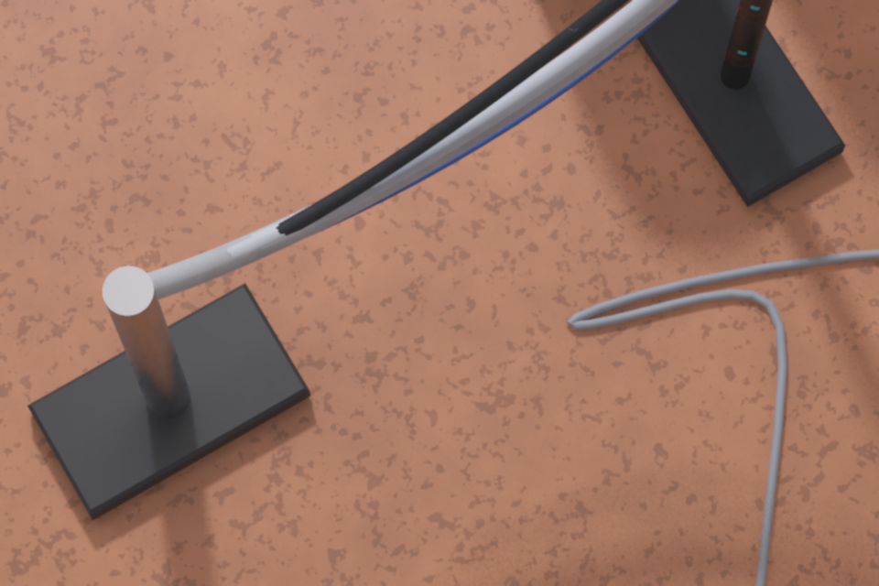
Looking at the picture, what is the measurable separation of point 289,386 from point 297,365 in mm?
21

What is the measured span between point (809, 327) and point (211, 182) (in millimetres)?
298

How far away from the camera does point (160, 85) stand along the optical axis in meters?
1.412

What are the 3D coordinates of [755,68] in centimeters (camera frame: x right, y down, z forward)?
(15.4, -10.9, 139.8)

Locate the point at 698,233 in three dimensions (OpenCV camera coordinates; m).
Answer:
(0.125, -0.029, 1.391)

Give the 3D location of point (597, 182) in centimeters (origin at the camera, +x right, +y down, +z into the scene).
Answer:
(7.7, -5.4, 139.8)

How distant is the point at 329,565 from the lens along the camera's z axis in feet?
4.415

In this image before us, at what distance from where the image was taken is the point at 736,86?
1391 millimetres

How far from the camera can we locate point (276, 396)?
1353mm

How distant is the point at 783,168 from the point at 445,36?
0.179m

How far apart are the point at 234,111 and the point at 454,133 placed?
20.6 cm

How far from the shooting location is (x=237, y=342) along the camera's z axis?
1.360 m

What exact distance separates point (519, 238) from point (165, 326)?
0.228m

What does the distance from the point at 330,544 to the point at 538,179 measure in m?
0.206

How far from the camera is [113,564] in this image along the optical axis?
134.6cm

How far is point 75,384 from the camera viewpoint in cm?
135.4

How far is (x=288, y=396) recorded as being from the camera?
53.25 inches

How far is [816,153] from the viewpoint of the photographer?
4.547 ft
